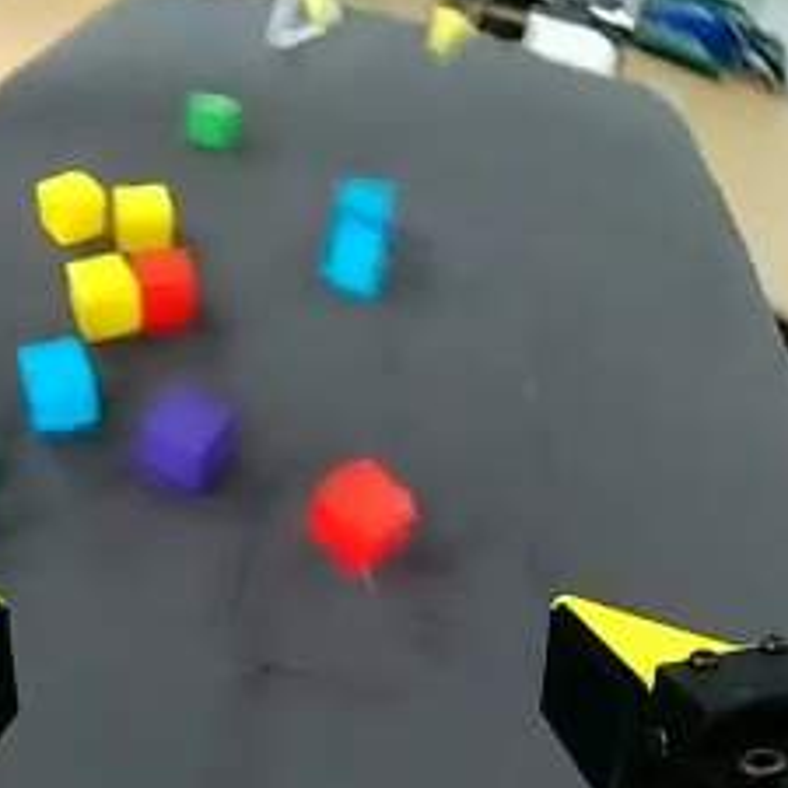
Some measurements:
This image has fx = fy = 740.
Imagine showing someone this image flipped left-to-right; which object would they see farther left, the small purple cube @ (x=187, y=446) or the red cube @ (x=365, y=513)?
the red cube
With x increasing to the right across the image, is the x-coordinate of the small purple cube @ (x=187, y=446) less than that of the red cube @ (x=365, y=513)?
yes
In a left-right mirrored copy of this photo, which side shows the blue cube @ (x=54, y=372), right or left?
right
